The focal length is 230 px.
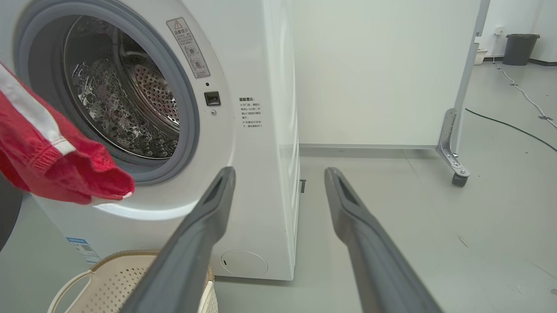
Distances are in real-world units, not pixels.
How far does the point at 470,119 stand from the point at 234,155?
1.443m

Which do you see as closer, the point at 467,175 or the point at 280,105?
the point at 280,105

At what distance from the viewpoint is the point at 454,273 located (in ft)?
1.728

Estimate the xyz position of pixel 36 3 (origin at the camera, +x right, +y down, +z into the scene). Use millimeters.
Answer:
(-333, -211, 293)

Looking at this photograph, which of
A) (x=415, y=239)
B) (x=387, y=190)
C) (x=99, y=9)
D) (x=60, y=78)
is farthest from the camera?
(x=387, y=190)

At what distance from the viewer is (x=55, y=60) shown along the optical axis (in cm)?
39.1

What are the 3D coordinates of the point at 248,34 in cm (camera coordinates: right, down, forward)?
(-3.5, -13.9, 26.8)

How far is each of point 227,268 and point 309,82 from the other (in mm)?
656

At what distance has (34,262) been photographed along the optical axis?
2.025 ft

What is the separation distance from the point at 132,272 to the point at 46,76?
0.420m

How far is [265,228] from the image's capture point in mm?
427

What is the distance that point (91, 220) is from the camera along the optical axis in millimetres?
469

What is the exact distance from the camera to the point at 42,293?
530 mm

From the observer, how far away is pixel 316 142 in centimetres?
96.3

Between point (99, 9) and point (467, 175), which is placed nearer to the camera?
point (99, 9)

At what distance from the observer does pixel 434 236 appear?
2.046 feet

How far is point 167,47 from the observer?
0.302 m

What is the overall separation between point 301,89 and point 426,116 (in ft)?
1.509

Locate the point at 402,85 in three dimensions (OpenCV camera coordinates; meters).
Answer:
(0.416, -0.239, 0.798)

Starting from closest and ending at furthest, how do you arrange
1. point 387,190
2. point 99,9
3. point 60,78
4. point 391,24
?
1. point 99,9
2. point 60,78
3. point 391,24
4. point 387,190

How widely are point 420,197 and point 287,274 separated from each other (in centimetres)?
53.6

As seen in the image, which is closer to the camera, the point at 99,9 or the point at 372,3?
the point at 99,9

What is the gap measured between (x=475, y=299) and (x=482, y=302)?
1.2 cm
